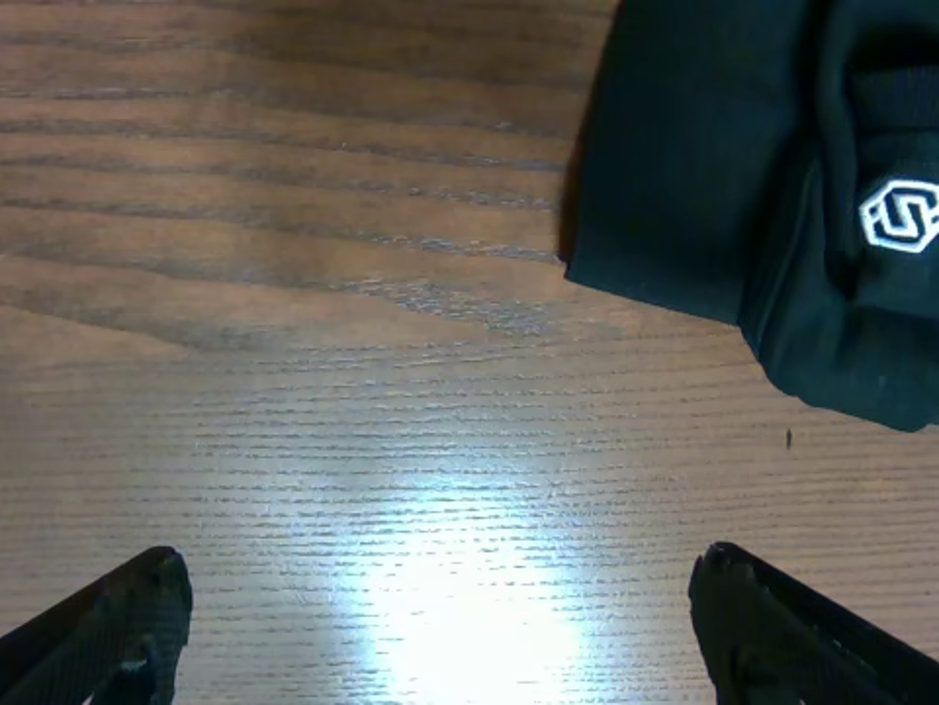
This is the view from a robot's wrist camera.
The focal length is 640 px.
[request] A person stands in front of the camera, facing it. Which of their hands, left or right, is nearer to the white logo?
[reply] left
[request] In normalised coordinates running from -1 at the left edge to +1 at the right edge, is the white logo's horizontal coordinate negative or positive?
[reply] positive
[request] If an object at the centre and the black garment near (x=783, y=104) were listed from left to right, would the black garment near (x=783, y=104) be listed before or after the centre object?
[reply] after
